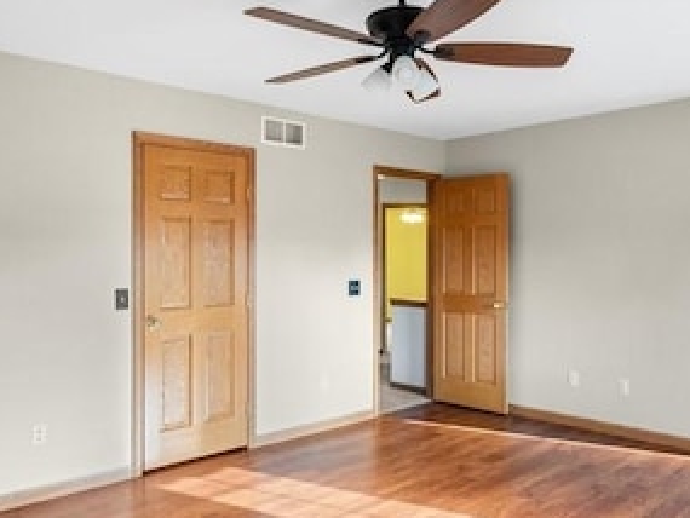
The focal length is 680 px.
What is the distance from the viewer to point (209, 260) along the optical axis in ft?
15.1

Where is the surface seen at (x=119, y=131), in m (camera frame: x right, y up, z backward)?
(-1.37, 0.77, -4.15)

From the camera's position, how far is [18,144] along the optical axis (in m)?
3.74

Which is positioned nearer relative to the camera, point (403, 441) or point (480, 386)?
point (403, 441)

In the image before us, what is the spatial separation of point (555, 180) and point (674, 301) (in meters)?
1.33

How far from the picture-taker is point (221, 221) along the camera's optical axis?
466 cm

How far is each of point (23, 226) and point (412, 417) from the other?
3.41 m

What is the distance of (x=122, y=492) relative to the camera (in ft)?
12.9

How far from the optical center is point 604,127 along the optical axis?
16.9ft

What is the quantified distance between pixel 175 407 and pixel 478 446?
212cm

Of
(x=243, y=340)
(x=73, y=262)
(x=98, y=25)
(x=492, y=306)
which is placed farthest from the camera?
(x=492, y=306)

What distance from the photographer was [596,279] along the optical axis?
5.20 m

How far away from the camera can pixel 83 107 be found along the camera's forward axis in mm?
3994

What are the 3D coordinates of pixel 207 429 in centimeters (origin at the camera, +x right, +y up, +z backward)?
(-92, -114, -456)

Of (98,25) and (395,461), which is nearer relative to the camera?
(98,25)

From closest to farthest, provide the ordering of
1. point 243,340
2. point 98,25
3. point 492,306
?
point 98,25 → point 243,340 → point 492,306

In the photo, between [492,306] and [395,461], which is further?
[492,306]

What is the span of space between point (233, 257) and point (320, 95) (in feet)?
4.16

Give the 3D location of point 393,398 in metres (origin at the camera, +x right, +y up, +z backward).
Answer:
(0.47, -1.33, -6.49)

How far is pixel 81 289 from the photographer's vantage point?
3979 mm

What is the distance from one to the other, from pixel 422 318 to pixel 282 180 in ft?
8.15

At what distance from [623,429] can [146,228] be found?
3711 mm

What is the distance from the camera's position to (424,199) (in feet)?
22.8
